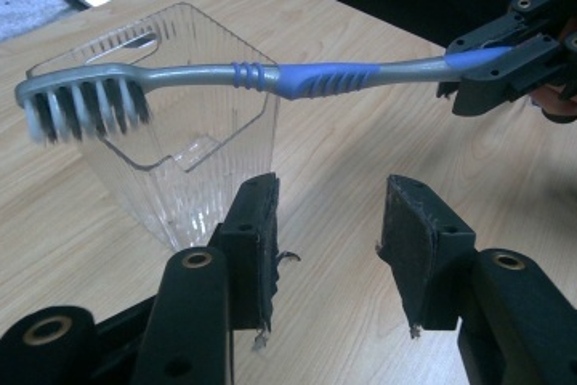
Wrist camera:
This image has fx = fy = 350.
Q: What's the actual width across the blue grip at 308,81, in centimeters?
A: 1.0
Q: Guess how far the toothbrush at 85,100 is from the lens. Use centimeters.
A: 9.0
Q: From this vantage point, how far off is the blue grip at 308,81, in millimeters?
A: 110
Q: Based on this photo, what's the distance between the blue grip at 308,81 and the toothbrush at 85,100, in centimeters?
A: 6.3
